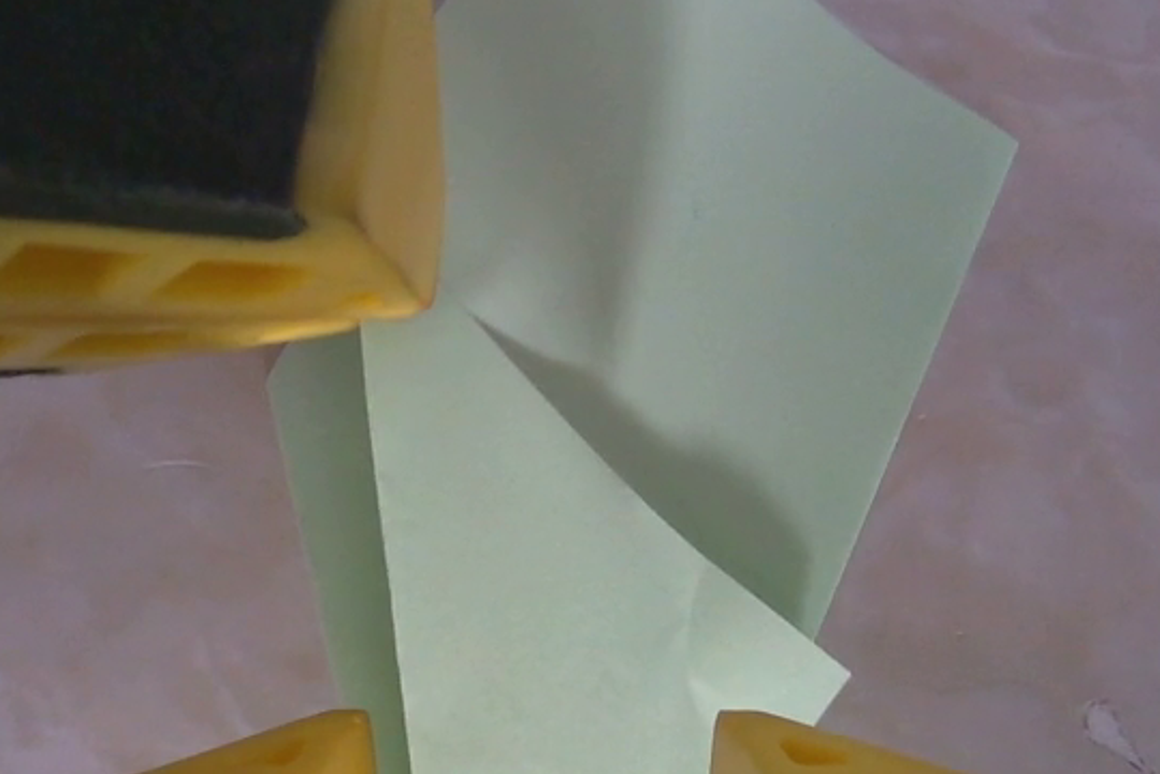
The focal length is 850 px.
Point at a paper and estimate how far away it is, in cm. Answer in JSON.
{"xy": [718, 211], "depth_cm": 15.1}
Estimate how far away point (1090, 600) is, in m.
0.13
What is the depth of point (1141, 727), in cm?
12.6
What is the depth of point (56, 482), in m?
0.14
